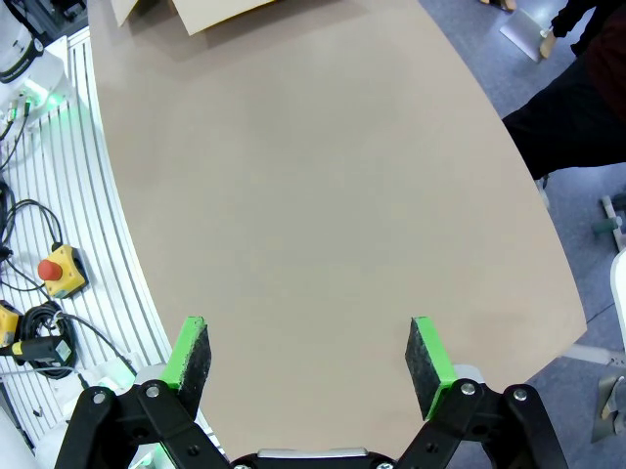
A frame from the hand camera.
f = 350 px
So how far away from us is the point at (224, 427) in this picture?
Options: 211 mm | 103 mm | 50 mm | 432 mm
432 mm
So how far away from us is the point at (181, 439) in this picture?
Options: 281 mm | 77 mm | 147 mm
77 mm
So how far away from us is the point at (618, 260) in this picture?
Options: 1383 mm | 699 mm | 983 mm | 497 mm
497 mm
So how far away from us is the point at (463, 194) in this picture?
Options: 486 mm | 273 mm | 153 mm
486 mm
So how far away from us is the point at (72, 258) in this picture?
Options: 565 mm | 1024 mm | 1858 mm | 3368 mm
565 mm
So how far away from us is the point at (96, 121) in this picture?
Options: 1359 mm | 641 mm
641 mm
